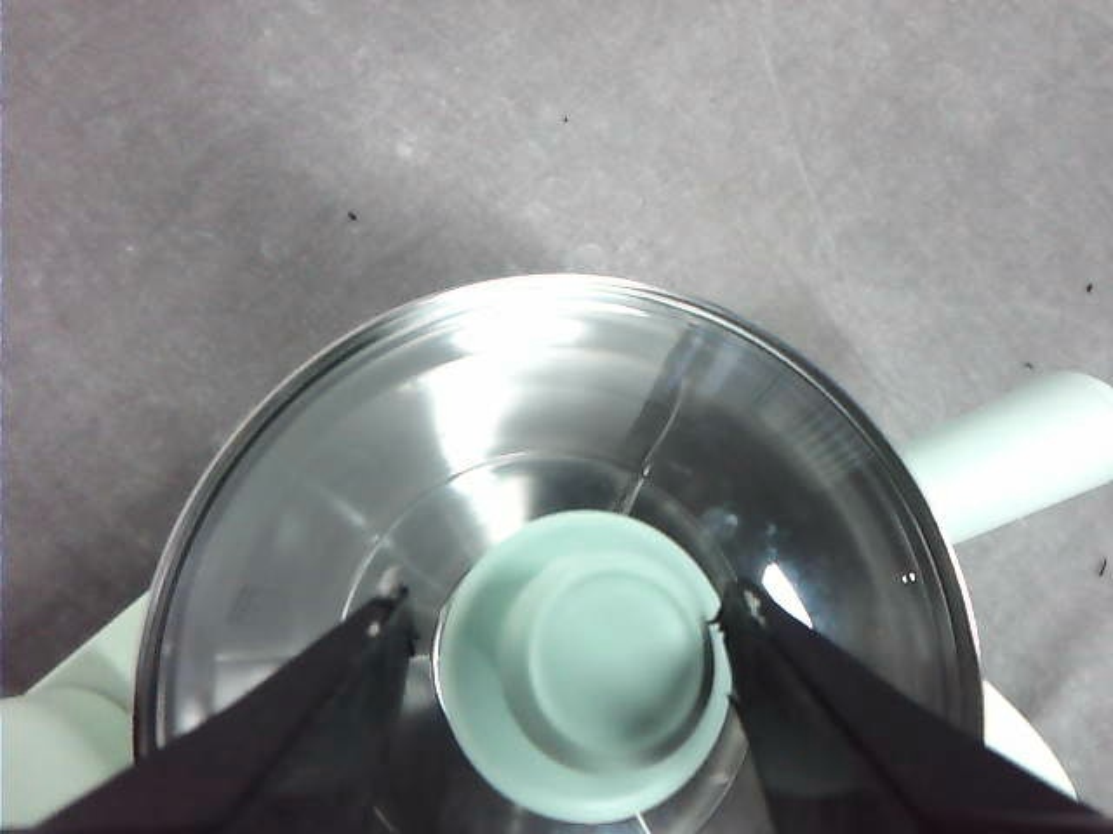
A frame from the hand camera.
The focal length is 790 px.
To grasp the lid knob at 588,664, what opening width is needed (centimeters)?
About 4.8 cm
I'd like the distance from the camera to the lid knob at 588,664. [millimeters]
About 110 mm
